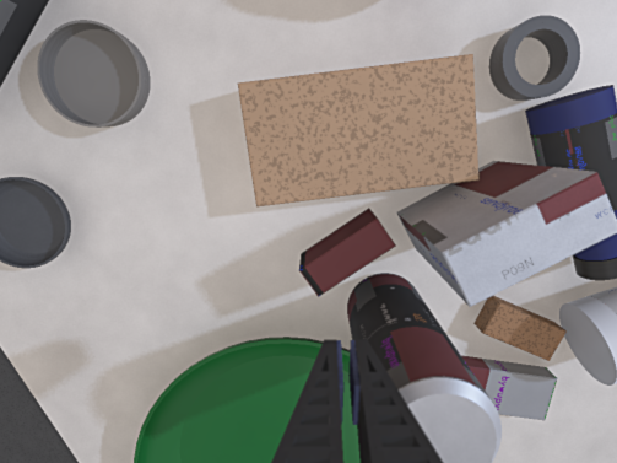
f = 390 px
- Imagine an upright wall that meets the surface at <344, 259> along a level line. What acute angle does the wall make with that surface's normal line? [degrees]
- 0 degrees
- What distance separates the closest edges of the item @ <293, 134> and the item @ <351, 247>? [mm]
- 14 mm
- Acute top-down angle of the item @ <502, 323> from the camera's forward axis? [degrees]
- 70 degrees
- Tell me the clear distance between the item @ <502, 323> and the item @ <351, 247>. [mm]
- 90 mm
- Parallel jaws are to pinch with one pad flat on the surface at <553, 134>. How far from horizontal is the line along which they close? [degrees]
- 33 degrees
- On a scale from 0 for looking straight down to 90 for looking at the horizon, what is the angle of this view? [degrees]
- 13 degrees
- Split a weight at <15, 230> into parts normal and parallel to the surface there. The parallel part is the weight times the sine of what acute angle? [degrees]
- 0 degrees
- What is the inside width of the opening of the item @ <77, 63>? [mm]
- 59 mm
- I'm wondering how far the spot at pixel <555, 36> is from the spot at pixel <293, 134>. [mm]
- 170 mm
